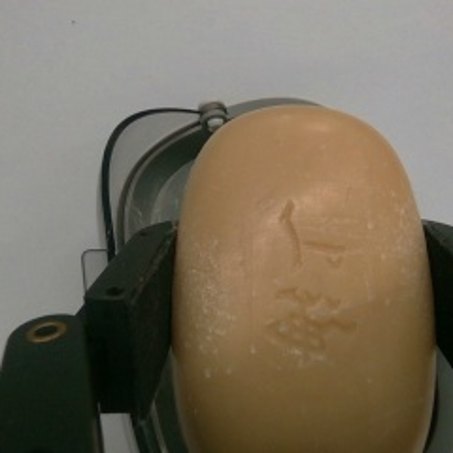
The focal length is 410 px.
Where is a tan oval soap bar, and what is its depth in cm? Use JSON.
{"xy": [302, 340], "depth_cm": 7.3}
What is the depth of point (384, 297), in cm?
7.7
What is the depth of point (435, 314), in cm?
8.8
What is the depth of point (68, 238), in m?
0.166
